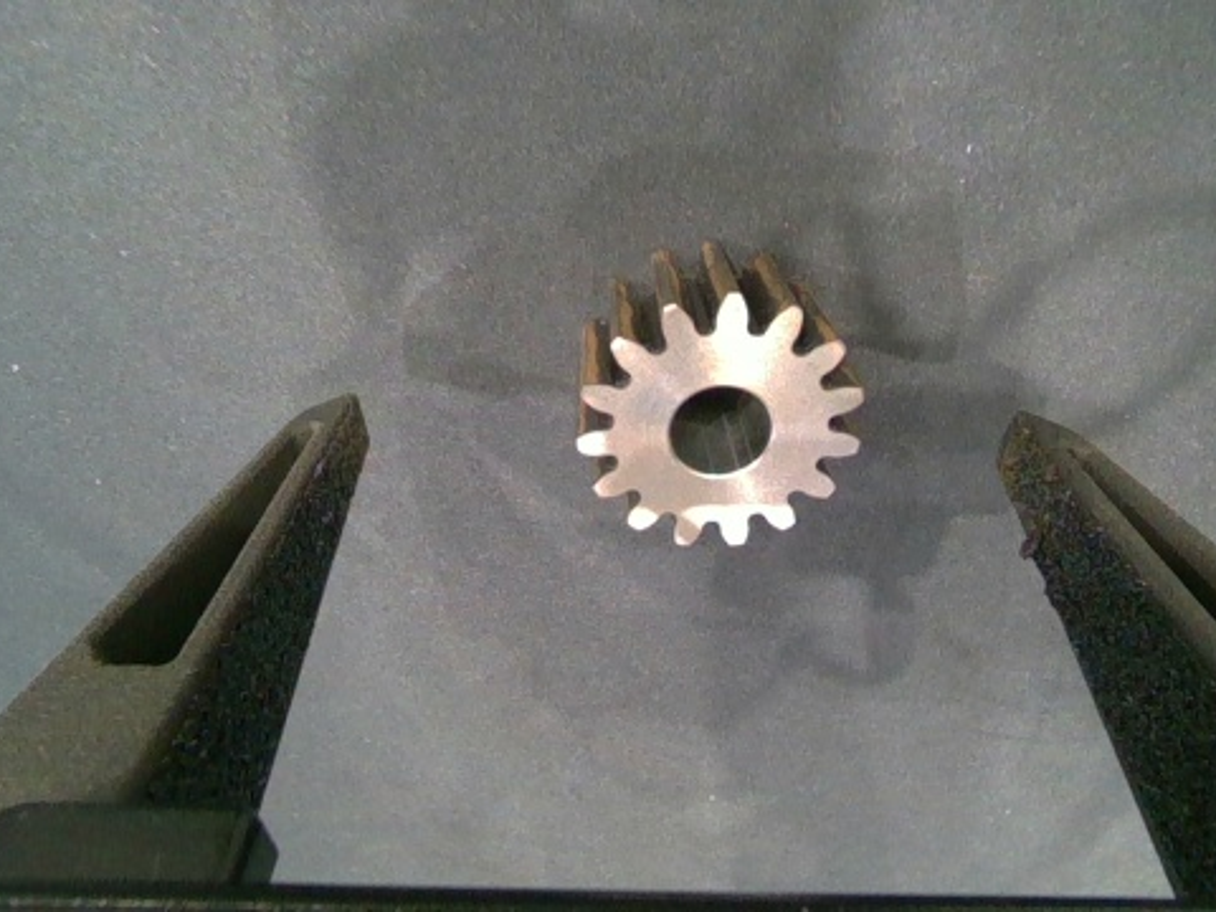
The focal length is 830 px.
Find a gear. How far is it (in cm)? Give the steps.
Location: (720, 381)
Endpoints: (581, 387), (859, 403)
Size in the image = √((859 − 581)² + (403 − 387)²) = 278 px
Real size ≈ 4.0 cm
Distance = focal length × real size ÷ size in the image = 830 × 4.0 ÷ 278 = 11.9 cm
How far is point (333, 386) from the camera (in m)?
0.14
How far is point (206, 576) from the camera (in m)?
0.09
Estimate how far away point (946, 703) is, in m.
0.19
